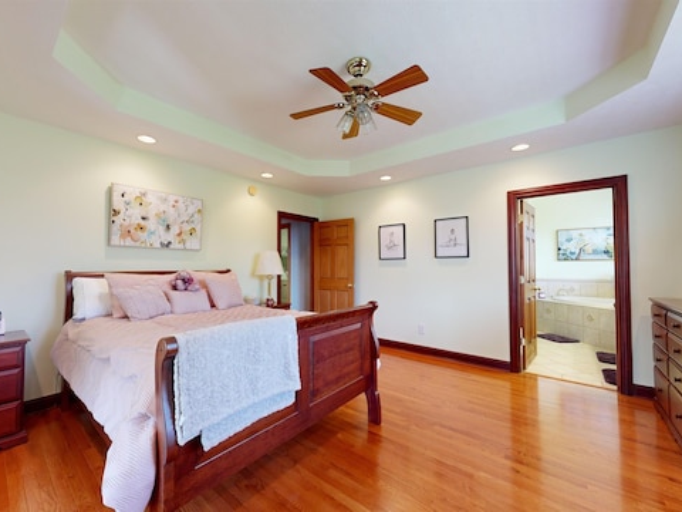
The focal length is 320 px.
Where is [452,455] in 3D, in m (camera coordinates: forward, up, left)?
(2.03, -1.24, -0.68)

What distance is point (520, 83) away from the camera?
255 cm

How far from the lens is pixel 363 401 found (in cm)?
282

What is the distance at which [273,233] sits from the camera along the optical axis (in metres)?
4.59

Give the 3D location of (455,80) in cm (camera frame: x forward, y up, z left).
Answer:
(246, 132, -84)

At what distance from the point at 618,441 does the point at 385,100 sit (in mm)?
2986

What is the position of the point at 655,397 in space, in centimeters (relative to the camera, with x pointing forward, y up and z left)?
(284, -118, -261)

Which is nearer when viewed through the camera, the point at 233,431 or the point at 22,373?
the point at 233,431

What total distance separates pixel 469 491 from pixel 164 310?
2463mm

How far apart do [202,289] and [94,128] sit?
167 centimetres

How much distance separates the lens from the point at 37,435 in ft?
6.88

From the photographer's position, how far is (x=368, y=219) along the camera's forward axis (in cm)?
489

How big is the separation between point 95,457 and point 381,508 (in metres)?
1.73

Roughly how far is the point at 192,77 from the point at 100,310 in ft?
6.54

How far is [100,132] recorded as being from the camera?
2722 millimetres

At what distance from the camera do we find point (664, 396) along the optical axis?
252 cm

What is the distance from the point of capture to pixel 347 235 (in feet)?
16.3

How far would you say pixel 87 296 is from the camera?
99.1 inches

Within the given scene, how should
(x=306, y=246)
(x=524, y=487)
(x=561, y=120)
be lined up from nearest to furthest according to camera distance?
1. (x=524, y=487)
2. (x=561, y=120)
3. (x=306, y=246)

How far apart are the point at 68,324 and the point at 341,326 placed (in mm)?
2164

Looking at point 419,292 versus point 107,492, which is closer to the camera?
point 107,492

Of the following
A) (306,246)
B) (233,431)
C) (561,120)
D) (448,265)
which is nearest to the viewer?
(233,431)

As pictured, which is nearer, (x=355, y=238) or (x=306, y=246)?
(x=355, y=238)
